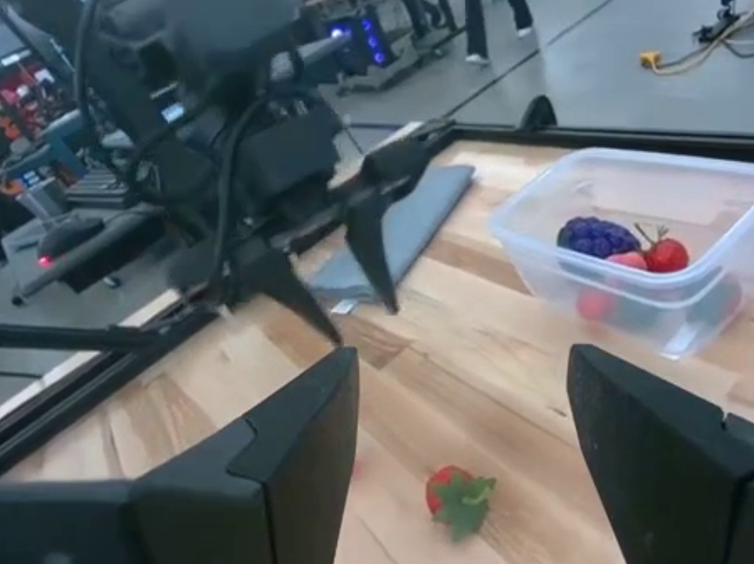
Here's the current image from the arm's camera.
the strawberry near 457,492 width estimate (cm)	3.6
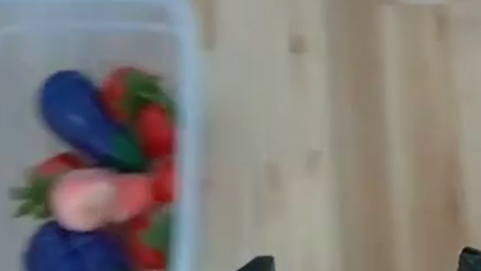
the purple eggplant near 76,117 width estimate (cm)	2.7
